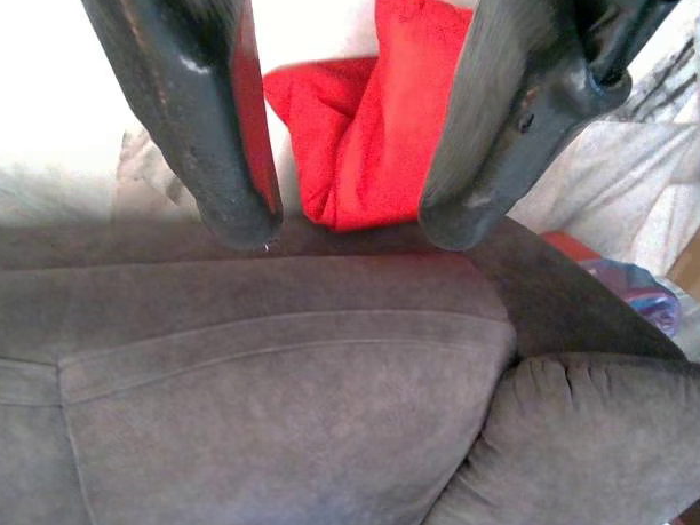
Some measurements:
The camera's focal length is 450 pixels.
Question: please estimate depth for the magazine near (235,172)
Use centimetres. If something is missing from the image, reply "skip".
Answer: skip

